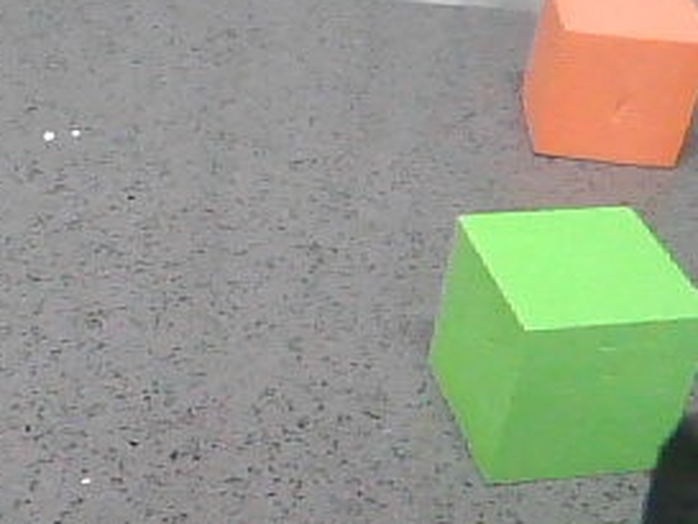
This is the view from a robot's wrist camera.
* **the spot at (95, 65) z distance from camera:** 0.596m.
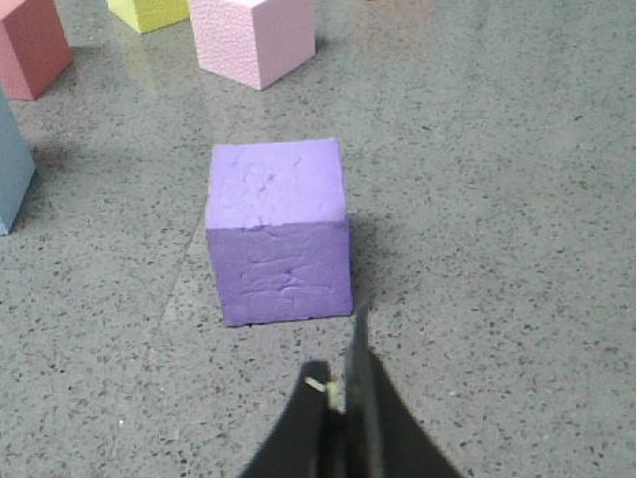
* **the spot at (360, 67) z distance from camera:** 0.480m.
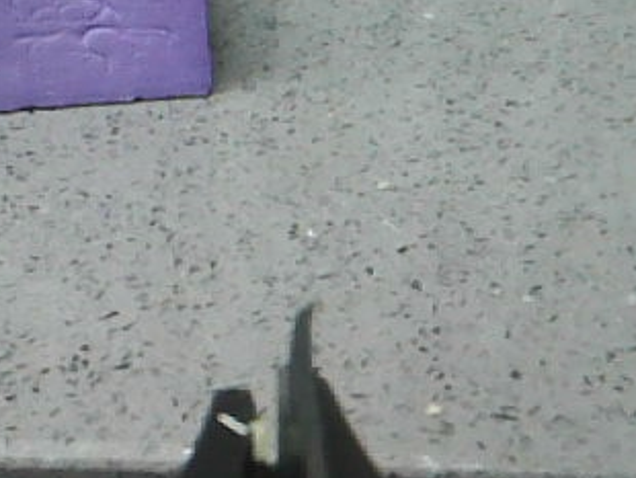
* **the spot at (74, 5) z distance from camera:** 0.241m.
